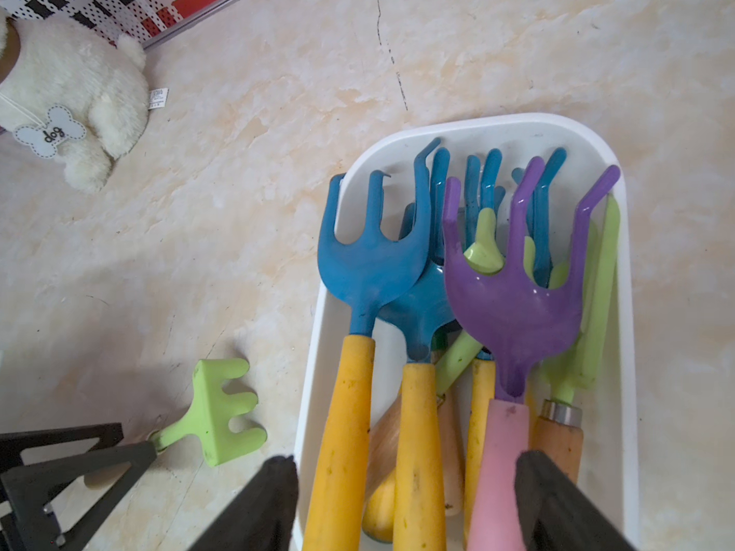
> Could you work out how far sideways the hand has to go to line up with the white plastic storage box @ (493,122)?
right 2.0 in
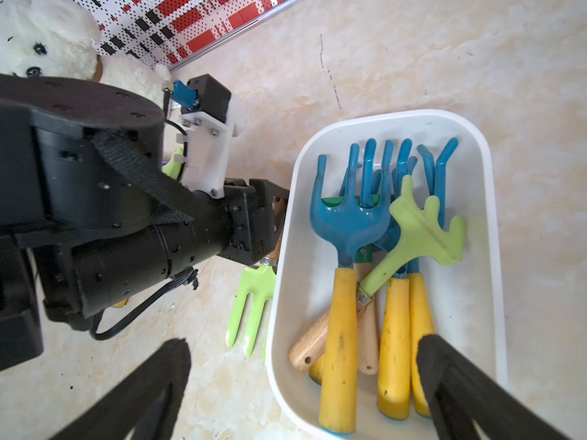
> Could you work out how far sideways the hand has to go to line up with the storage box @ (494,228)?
right 5.2 in
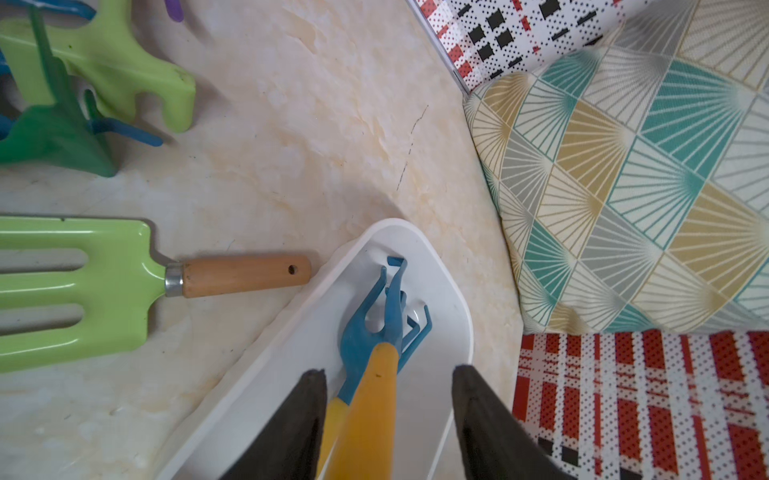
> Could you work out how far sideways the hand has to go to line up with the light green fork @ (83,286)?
left 6.6 in
